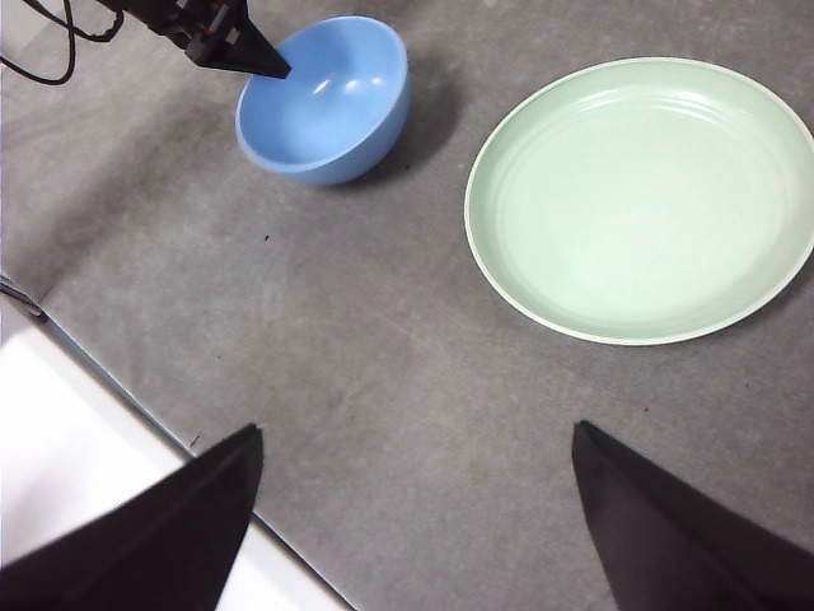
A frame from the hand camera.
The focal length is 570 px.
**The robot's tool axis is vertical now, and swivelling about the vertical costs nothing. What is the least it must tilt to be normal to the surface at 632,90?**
23°.

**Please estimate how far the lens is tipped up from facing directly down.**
30°.

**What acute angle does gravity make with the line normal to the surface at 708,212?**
1°.

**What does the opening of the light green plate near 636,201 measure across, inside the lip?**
7.3 in.

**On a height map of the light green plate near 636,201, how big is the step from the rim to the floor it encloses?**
0.9 in.

